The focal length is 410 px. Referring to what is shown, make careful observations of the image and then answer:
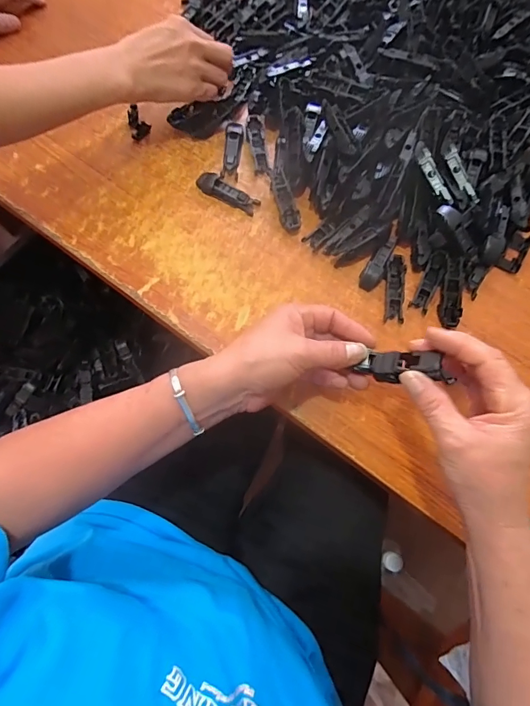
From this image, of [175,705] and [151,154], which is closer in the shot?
[175,705]

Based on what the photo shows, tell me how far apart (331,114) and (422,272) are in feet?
0.631

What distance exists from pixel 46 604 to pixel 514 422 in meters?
0.320

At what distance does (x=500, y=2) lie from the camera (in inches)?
19.52

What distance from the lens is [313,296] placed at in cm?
43.3

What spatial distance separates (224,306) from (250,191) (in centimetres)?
14.4

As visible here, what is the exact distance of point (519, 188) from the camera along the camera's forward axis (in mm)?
449

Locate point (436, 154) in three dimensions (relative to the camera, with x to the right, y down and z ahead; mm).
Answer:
(182, -211, 438)

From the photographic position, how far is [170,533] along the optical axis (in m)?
0.435

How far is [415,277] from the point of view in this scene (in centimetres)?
44.3

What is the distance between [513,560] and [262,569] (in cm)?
30.7

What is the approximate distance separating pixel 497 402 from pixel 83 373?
2.074ft

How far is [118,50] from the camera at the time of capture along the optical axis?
37.3 centimetres

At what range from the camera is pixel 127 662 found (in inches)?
9.72

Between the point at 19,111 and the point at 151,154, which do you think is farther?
the point at 151,154

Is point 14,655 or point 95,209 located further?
point 95,209

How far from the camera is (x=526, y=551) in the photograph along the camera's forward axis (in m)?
0.273

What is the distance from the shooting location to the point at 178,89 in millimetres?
417

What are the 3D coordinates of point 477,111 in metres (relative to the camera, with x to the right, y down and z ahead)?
(0.248, -0.283, 0.481)

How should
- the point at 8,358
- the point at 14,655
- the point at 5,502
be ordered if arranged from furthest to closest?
1. the point at 8,358
2. the point at 5,502
3. the point at 14,655

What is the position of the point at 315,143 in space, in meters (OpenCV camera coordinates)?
(0.054, -0.223, 0.438)

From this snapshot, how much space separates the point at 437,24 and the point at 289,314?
1.351ft

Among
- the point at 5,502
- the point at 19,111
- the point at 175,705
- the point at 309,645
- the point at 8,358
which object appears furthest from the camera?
the point at 8,358
